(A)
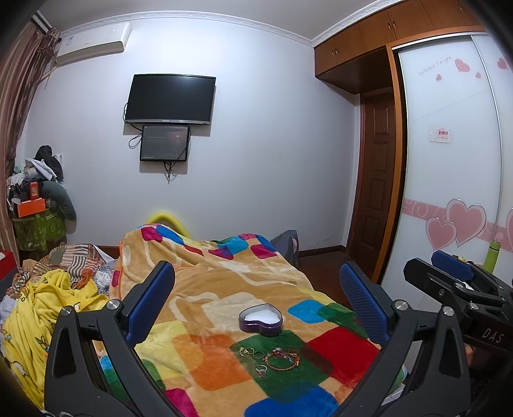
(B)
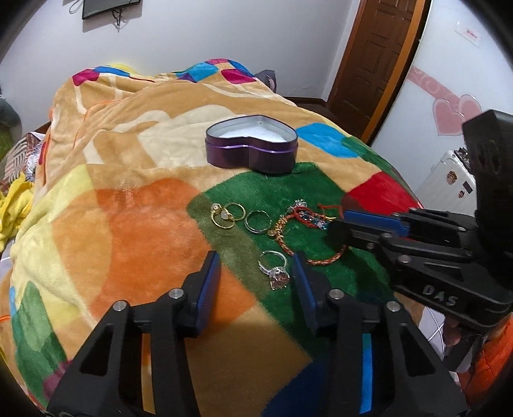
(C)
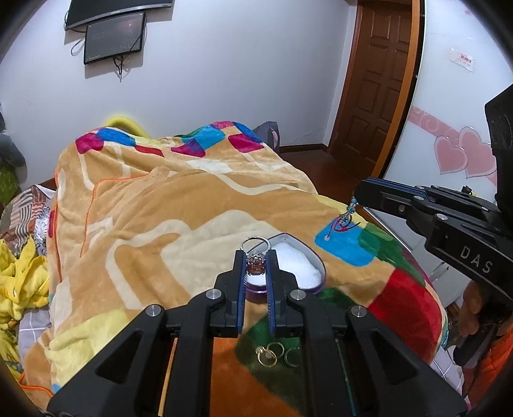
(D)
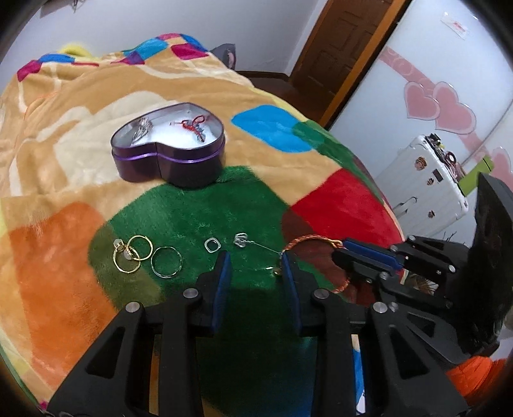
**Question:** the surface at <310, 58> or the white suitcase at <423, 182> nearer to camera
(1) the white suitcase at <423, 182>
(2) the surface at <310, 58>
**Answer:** (1)

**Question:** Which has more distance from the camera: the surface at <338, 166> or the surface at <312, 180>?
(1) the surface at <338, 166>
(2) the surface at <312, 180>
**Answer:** (1)

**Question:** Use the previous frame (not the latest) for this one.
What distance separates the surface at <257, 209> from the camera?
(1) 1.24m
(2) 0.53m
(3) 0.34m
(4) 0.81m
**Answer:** (3)

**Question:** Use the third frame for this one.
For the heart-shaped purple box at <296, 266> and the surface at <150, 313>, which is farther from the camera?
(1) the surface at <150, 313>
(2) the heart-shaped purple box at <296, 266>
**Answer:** (2)

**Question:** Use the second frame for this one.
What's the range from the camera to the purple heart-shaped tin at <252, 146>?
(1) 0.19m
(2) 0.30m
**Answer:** (1)

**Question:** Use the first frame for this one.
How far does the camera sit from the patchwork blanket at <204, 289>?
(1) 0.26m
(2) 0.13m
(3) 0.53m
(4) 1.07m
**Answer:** (3)

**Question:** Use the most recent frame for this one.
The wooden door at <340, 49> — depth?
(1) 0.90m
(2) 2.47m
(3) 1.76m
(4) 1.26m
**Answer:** (4)

